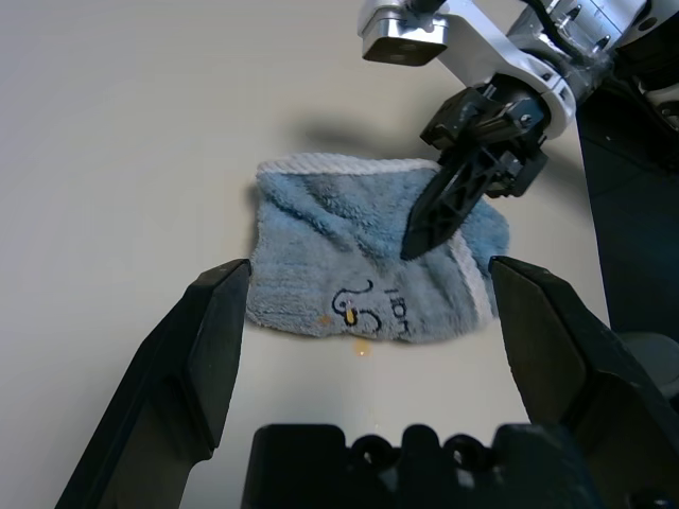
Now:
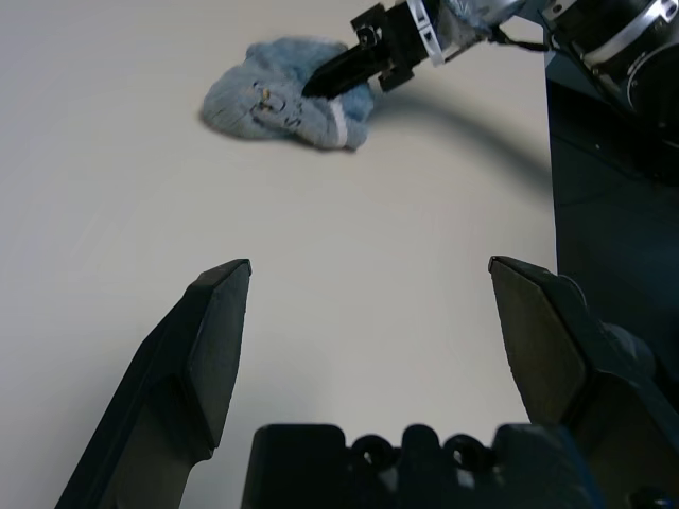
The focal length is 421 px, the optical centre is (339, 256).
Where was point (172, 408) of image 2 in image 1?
on the gripper
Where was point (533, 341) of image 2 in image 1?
on the gripper
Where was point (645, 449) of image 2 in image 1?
on the gripper
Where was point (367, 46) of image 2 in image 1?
moved
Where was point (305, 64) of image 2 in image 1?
moved
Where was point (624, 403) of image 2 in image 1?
on the gripper
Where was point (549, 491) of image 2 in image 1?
on the gripper
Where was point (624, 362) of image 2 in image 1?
on the gripper
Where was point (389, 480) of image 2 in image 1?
on the gripper
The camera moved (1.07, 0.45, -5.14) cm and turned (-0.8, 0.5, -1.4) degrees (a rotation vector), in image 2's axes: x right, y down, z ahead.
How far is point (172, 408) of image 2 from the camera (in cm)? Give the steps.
In image 1: it moves with the camera, so can't triangulate
Depth ≈ 7.3 cm
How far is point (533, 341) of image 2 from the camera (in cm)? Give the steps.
In image 1: it moves with the camera, so can't triangulate
Depth ≈ 9.8 cm
